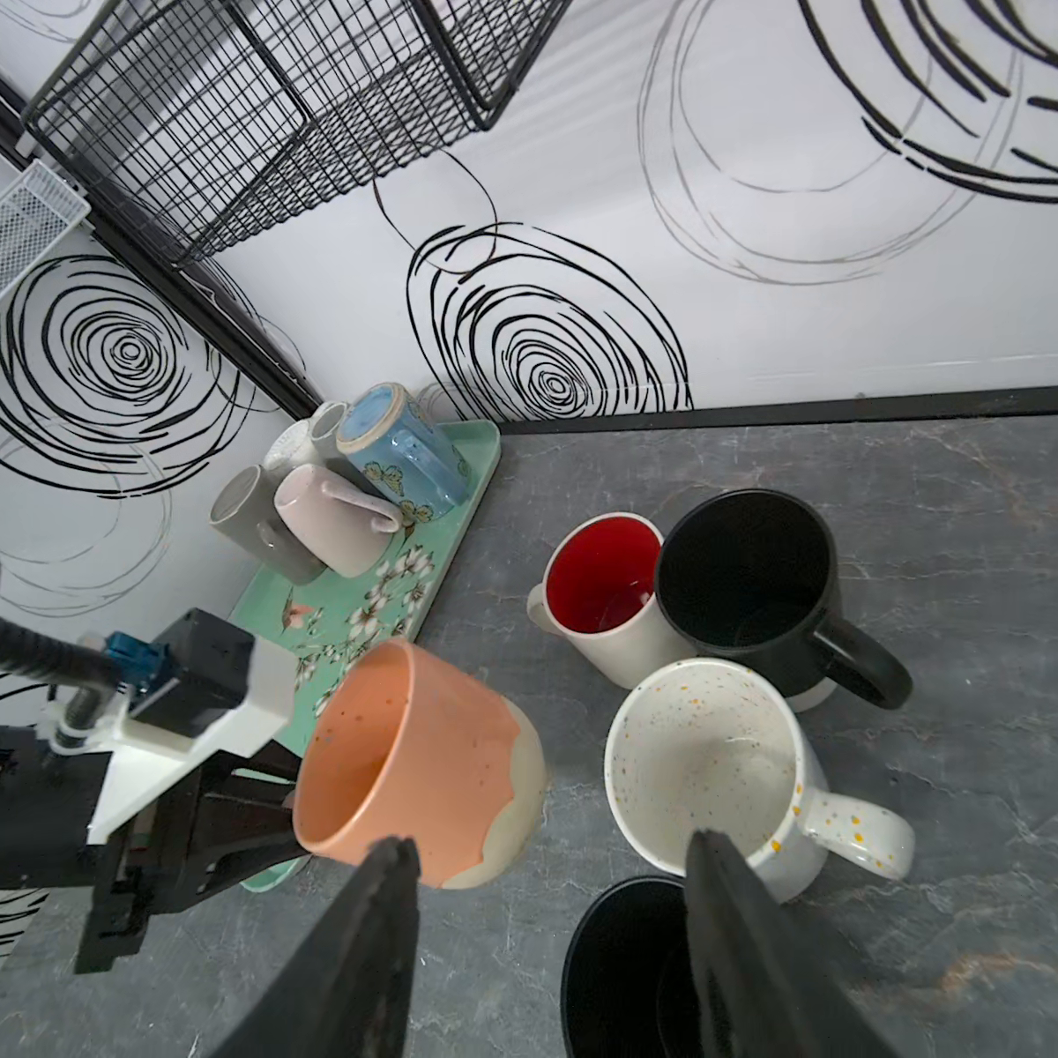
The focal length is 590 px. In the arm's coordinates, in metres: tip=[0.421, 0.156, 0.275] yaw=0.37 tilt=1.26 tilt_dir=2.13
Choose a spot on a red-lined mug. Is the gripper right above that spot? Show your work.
Red-lined mug: pixel (590, 604)
Spot straight below the gripper: (832, 1014)
Error right in the image ≈ -0.086 m
Error up in the image ≈ 0.210 m
Image right, in the arm's axes = (cos(yaw), sin(yaw)) = (cos(0.37), sin(0.37)) = (0.932, 0.362)
Image up, in the arm's axes = (-sin(yaw), cos(yaw)) = (-0.362, 0.932)
Move = error right × image right + error up × image up = -0.086 × (0.932, 0.362) + 0.210 × (-0.362, 0.932) = (-0.156, 0.165) m
Target = tip + move = (0.421, 0.156) + (-0.156, 0.165) = (0.265, 0.321) m
Distance to move = √((-0.156)² + 0.165²) = 0.227 m
Lined up (within 0.02 m)? 0.227 ≥ 0.02, so no
